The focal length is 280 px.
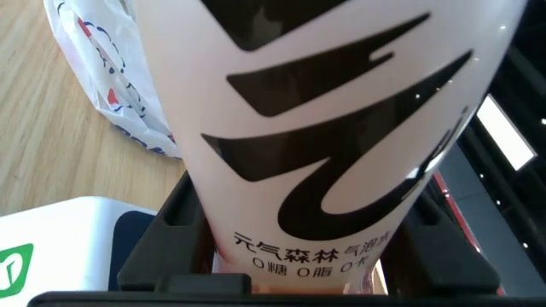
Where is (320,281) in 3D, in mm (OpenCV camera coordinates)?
(14, 36, 79)

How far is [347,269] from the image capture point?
0.076m

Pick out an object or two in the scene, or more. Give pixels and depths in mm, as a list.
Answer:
- bottle [324, 128]: 48 mm

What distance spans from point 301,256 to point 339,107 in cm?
4.2

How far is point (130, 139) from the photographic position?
0.710ft

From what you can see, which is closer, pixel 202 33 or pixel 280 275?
pixel 202 33

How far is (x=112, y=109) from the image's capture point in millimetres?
195

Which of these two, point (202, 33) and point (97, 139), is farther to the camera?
point (97, 139)

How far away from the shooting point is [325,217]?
0.061 metres

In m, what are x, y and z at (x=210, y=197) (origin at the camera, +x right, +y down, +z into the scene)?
(-0.015, 0.011, 0.068)

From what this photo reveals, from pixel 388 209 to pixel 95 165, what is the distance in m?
0.183

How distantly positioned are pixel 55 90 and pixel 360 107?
19.6 cm

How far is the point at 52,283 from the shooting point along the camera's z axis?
9.2 cm

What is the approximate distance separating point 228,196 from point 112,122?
175 mm

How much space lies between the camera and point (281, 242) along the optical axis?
0.068m

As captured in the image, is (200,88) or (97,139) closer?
(200,88)

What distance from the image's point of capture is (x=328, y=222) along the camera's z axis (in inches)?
2.45

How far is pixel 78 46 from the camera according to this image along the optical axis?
6.91 inches
